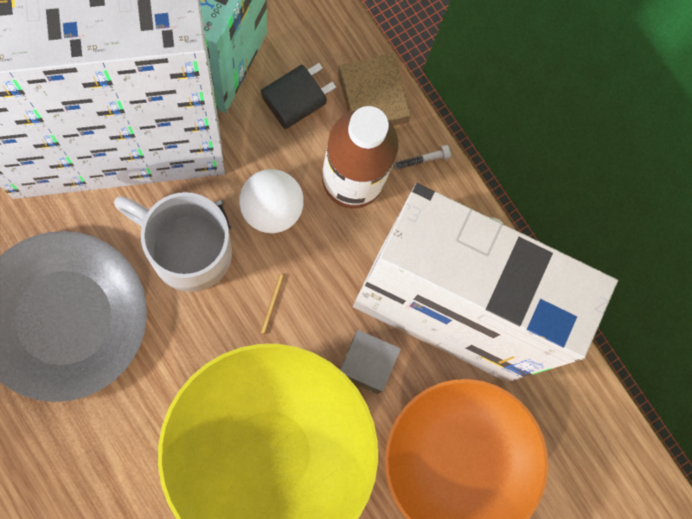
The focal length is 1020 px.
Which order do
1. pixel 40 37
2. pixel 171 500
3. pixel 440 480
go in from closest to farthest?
pixel 40 37 < pixel 171 500 < pixel 440 480

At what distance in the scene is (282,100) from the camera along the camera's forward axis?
0.934 m

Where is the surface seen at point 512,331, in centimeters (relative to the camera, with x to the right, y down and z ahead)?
(11.7, 5.1, 72.0)

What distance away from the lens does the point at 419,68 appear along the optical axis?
192.1 cm

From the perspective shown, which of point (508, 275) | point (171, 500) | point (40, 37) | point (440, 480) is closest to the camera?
point (40, 37)

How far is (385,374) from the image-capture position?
0.877m

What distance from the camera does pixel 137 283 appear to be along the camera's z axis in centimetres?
89.6

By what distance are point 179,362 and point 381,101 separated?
0.299m

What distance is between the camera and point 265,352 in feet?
2.812

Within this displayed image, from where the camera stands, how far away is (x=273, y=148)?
94.9 centimetres

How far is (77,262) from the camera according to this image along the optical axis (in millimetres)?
907

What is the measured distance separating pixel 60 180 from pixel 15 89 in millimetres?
221

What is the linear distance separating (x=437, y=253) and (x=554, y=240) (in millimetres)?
1147

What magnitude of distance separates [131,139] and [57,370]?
225 mm

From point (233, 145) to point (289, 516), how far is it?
0.338m

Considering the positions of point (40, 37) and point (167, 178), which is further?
point (167, 178)

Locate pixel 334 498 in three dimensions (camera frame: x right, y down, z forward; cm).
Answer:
(-1.0, 20.3, 86.9)

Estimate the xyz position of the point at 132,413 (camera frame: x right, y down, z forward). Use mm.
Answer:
(-186, 135, 895)

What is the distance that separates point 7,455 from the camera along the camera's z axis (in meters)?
0.880

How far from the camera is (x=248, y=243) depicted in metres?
0.930

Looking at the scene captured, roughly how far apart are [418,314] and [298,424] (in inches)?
6.43

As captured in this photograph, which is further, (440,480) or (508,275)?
(440,480)
